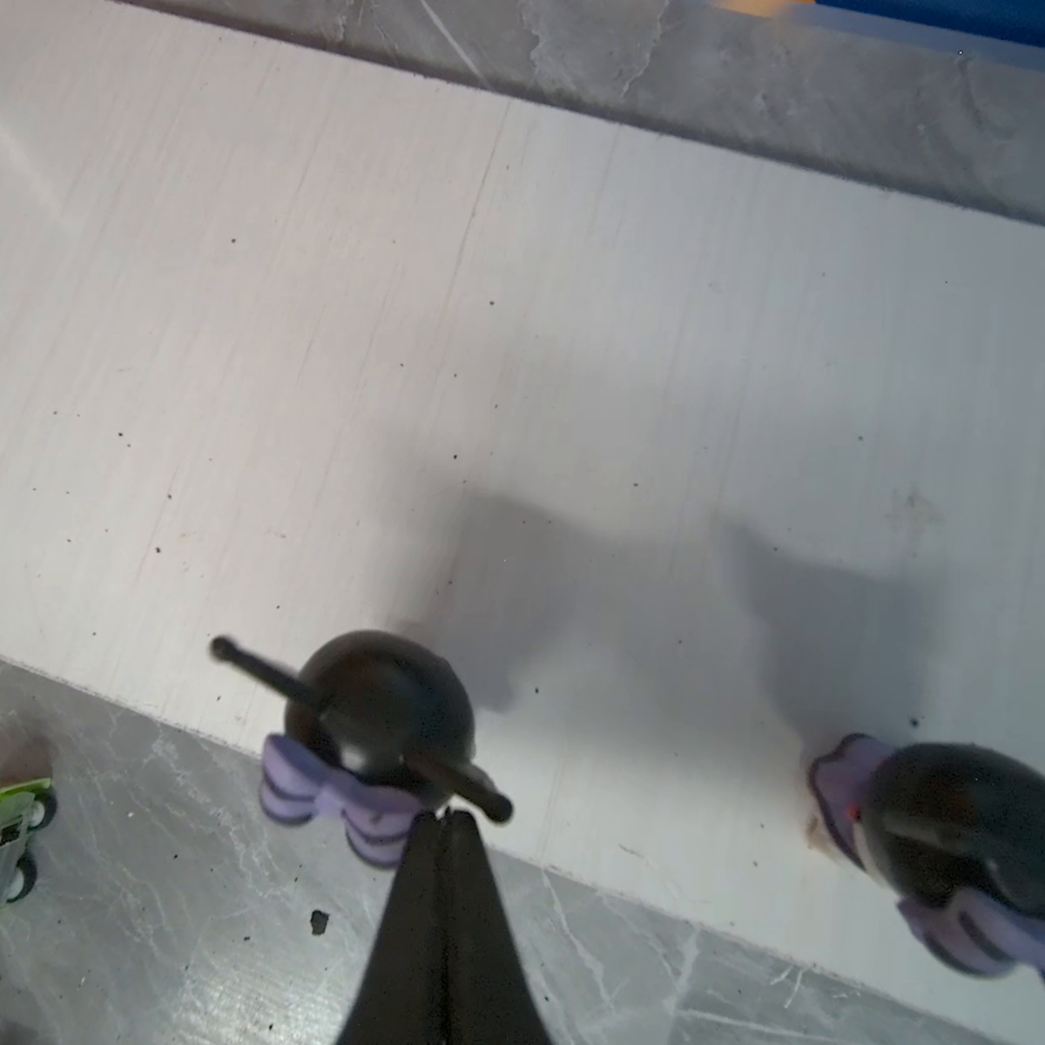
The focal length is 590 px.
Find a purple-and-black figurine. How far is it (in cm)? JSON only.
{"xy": [371, 749], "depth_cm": 10.0}
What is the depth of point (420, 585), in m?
0.160
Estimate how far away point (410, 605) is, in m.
0.159
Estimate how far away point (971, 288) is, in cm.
16.6
